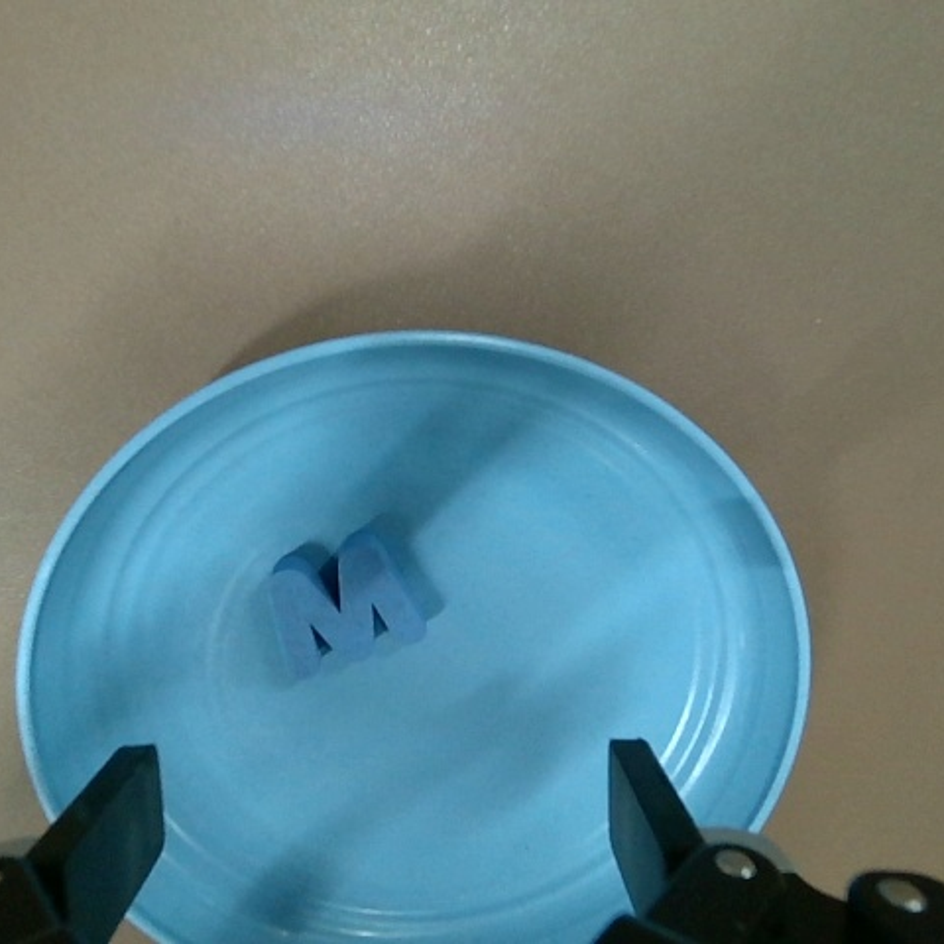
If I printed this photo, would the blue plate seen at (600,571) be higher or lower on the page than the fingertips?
higher

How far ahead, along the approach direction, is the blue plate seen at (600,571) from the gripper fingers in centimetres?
4.4

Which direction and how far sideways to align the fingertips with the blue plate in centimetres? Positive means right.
+5.5

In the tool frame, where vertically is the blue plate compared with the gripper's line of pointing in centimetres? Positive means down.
-2.9

